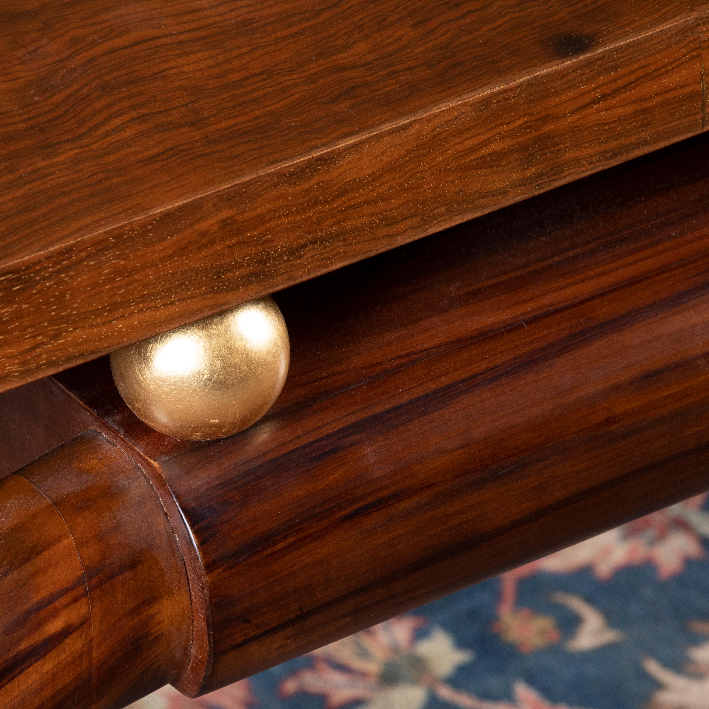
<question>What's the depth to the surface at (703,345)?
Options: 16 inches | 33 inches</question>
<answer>33 inches</answer>
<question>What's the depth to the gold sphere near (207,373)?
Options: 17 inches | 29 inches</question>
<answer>29 inches</answer>
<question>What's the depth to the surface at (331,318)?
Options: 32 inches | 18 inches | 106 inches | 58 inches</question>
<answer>32 inches</answer>
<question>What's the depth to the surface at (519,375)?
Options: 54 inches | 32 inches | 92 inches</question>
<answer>32 inches</answer>
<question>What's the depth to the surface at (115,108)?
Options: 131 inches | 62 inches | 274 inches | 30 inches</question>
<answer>30 inches</answer>
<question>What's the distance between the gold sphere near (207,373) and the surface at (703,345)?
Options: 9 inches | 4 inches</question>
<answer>9 inches</answer>
